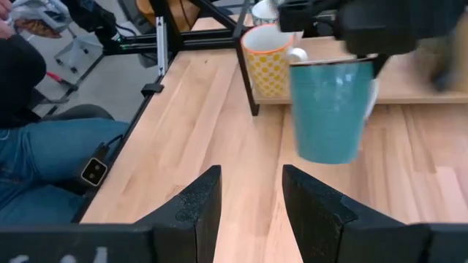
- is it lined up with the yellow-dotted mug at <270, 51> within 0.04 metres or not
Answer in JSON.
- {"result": false}
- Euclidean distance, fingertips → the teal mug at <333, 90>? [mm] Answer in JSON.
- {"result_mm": 187}
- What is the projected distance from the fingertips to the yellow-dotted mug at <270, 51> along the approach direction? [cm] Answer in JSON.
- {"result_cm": 28.3}
